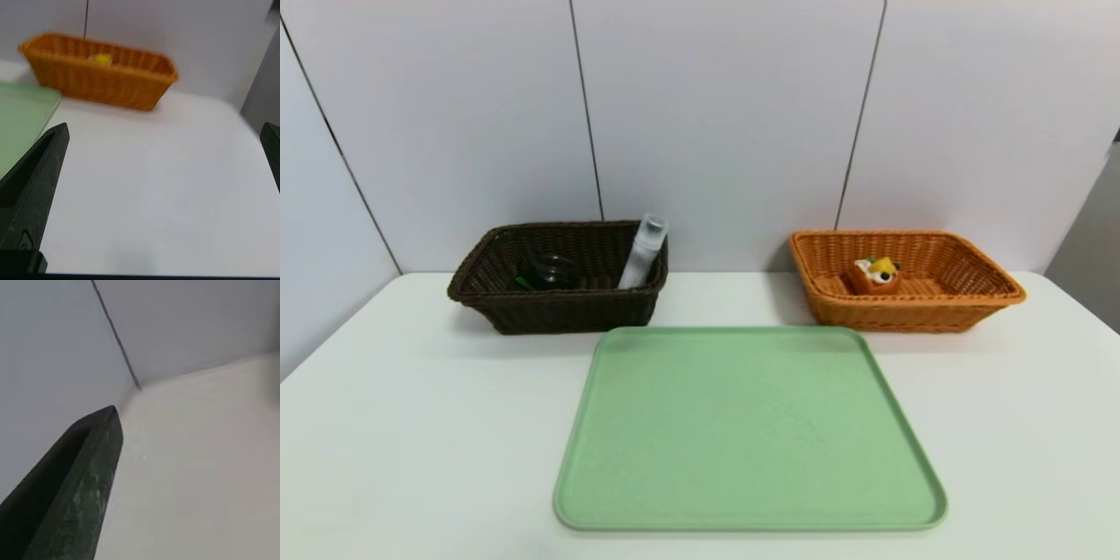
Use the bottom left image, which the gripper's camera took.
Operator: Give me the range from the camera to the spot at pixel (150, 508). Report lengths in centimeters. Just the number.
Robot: 45.0
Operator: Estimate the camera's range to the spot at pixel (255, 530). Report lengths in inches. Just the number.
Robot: 14.5
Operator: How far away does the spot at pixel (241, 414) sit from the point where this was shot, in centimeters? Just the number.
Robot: 54.0
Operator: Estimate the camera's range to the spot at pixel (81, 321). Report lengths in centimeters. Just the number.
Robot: 63.7
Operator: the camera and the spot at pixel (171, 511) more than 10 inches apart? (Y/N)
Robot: Y.
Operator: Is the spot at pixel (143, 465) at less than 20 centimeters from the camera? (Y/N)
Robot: N.
